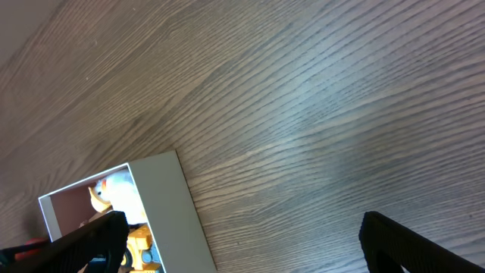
Operator: Compute the lateral displacement of the white plush bird from the center of the fingertips. [centimeters] Digits only. Positive means left.
Robot: +17.4
Operator: Estimate the distance from the camera to the white plush bird. [centimeters] Digits only.
Robot: 33.5
